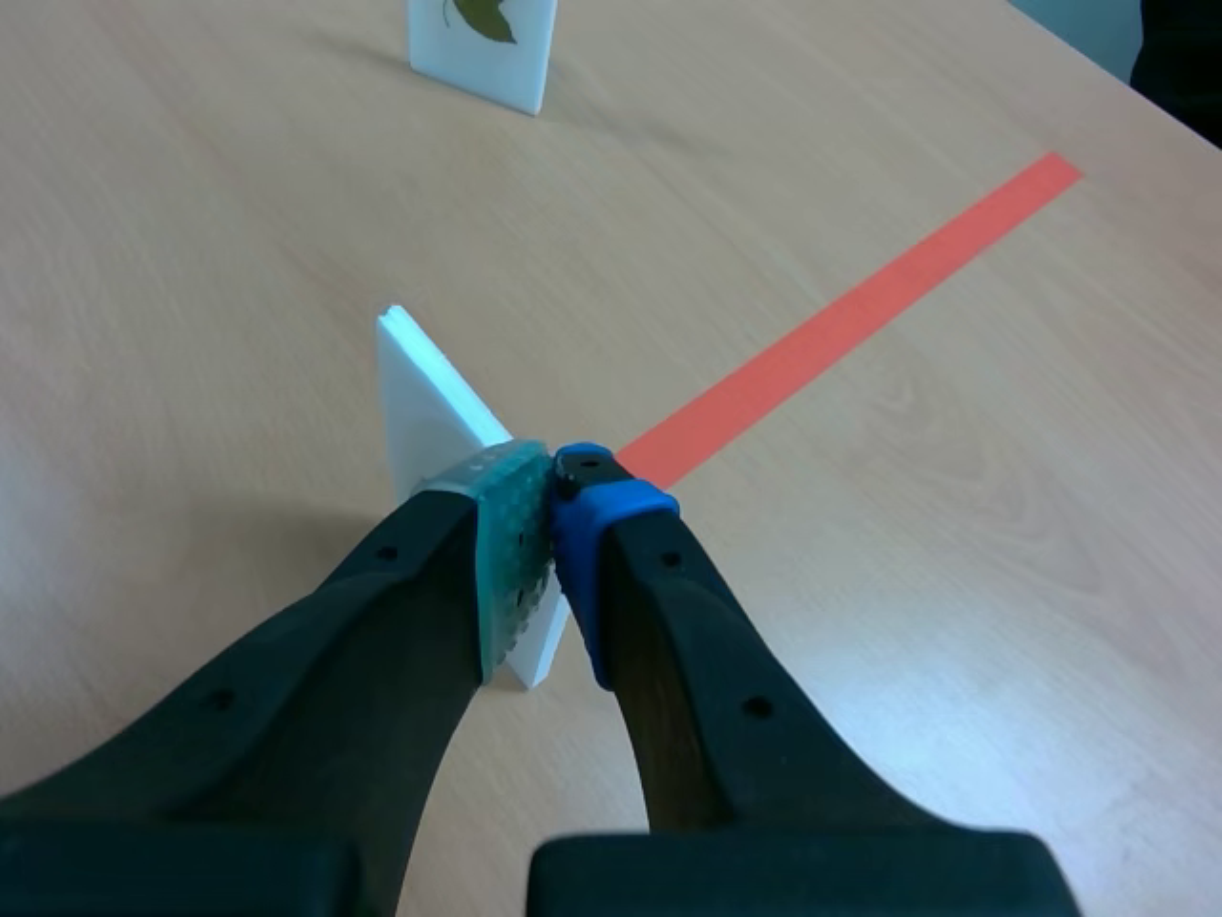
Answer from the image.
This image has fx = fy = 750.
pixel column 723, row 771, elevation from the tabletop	160 millimeters.
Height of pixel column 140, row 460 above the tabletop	0 millimeters.
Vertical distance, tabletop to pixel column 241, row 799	154 millimeters.
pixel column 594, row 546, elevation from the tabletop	123 millimeters.
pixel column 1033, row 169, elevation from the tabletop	0 millimeters.
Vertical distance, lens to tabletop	222 millimeters.
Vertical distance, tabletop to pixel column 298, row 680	149 millimeters.
